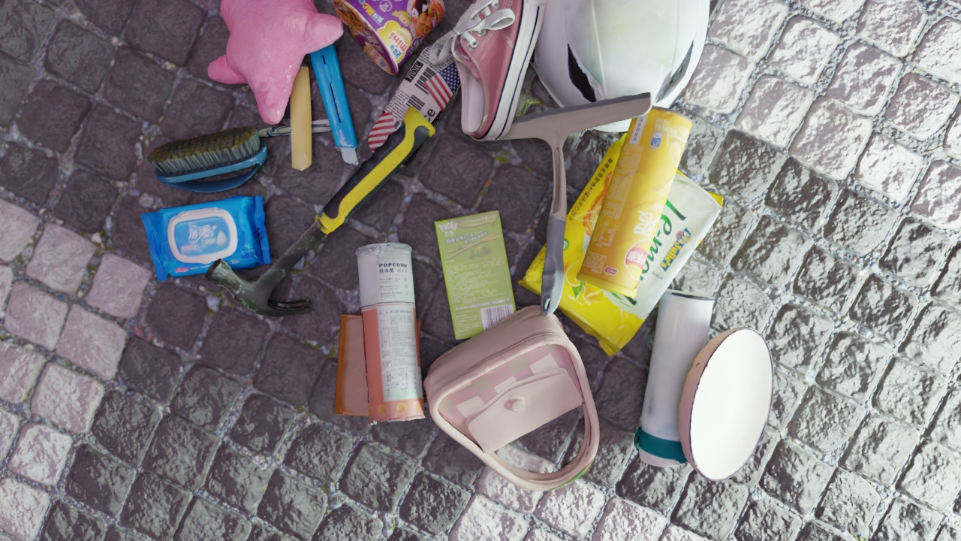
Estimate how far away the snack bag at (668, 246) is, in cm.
86.6
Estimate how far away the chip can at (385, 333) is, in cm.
84.6
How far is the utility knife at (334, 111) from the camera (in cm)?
87.1
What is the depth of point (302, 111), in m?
0.86
